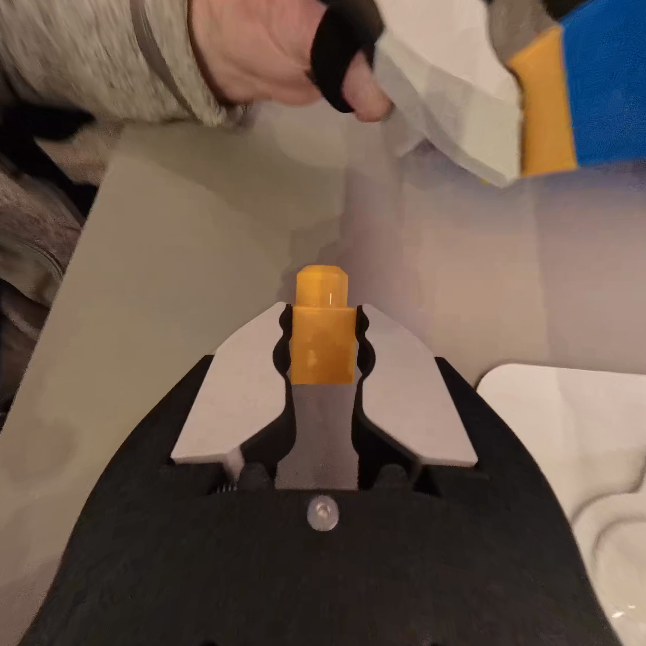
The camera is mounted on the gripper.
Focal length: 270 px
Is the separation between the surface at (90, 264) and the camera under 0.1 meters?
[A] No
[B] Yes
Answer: [A]
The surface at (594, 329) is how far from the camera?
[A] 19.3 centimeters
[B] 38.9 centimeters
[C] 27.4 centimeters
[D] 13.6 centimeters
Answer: [A]
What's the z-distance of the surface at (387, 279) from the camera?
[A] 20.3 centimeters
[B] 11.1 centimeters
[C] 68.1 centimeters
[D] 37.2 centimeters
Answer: [A]
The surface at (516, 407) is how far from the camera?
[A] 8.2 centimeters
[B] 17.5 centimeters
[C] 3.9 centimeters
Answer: [B]
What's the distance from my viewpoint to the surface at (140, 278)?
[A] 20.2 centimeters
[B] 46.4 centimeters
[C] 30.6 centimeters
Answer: [A]
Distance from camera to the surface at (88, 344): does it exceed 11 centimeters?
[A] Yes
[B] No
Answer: [A]
